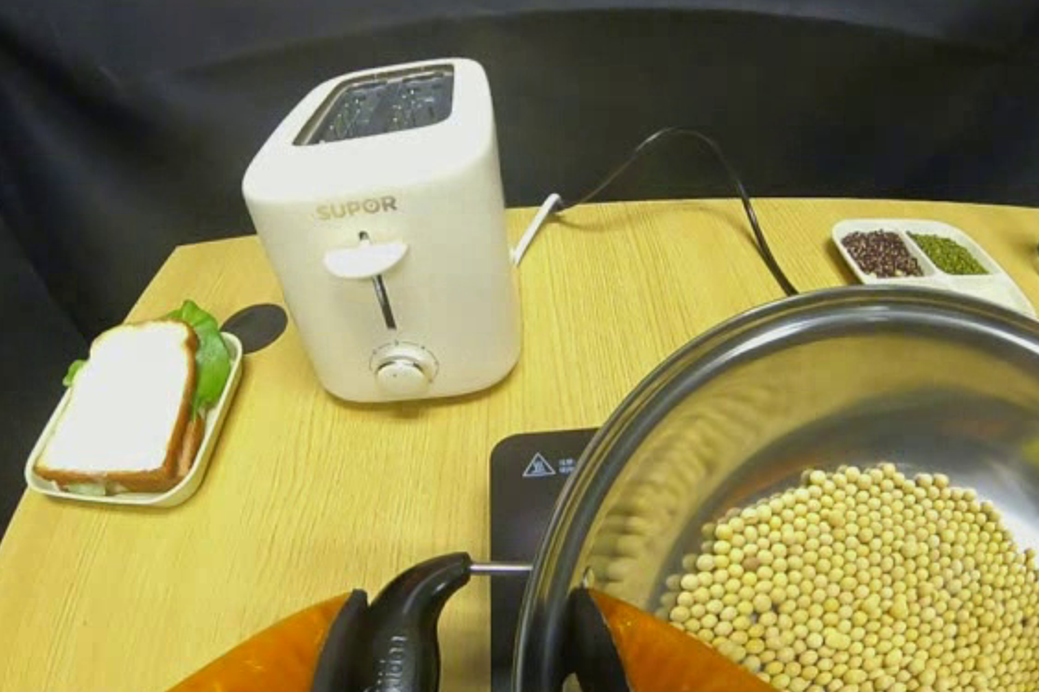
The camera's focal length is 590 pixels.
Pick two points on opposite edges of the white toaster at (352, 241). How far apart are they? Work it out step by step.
Real span ~ 11.1 cm
Edge pixels: (265, 254), (505, 219)
Span in the image = sqrt((505 - 265)**2 + (254 - 219)**2) = 243 px
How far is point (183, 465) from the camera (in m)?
0.281
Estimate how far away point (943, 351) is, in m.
0.173
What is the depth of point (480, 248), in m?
0.265
